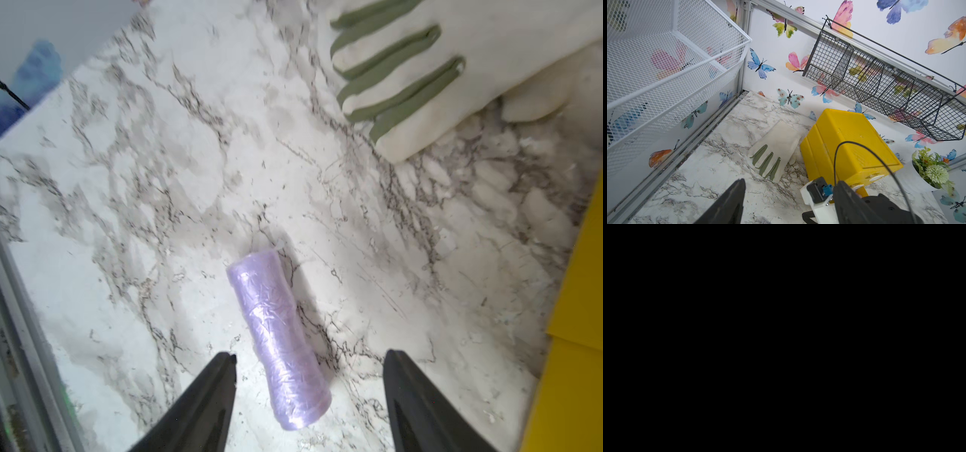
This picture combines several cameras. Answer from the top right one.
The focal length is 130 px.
* **the glove at pixel (776, 149) separation from fingertips:** 41.4 cm
